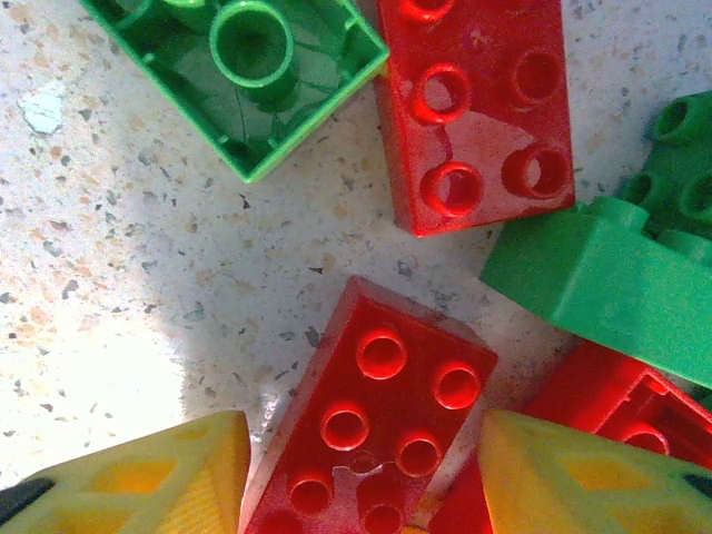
(1) Give me the range from the camera to the point at 166,229. In m, please. Round it. Just the number.
Solution: 0.09
(2) How far away from the viewer does the table at 111,278 sit, in m? Round it. Just the number.
Solution: 0.10
(3) what is distance between the point at 609,364 and the table at 111,278
In m, please. Round it. Just the number.
Solution: 0.11
(4) How long would a straight line from the point at 314,305 to the point at 166,229 be, in m? Round it. Just the number.
Solution: 0.04
(5) Depth to the point at 314,305, please. In m, please. Round it. Just the number.
Solution: 0.10
